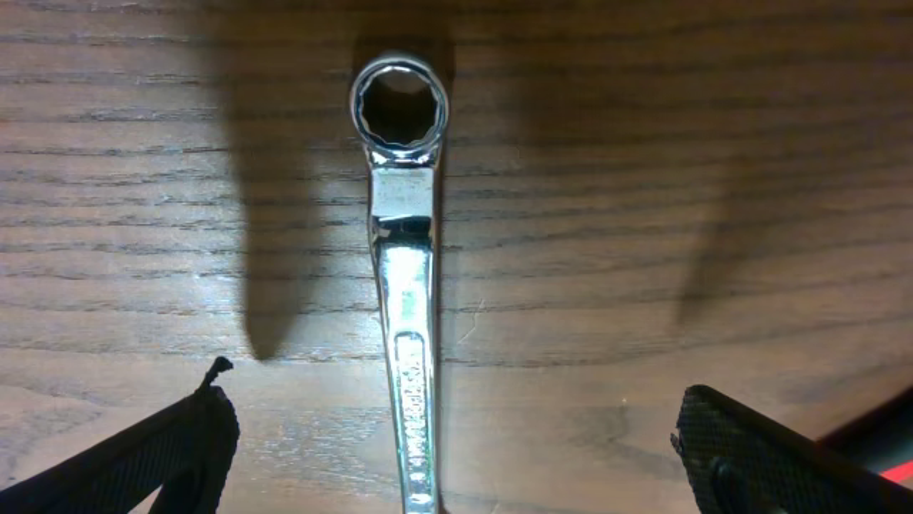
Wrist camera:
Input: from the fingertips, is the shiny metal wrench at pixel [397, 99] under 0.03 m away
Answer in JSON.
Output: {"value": false}
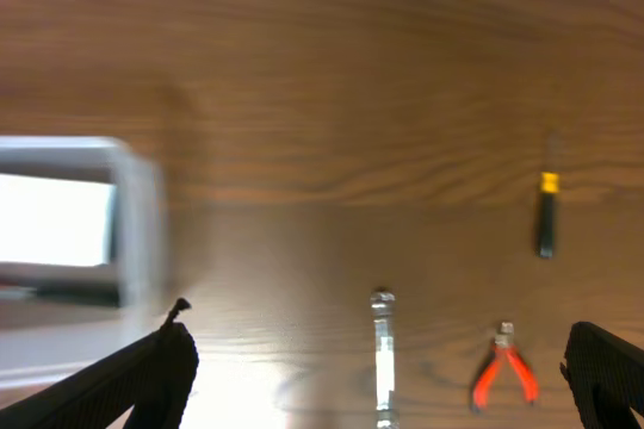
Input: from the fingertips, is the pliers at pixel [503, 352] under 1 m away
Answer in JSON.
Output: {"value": true}
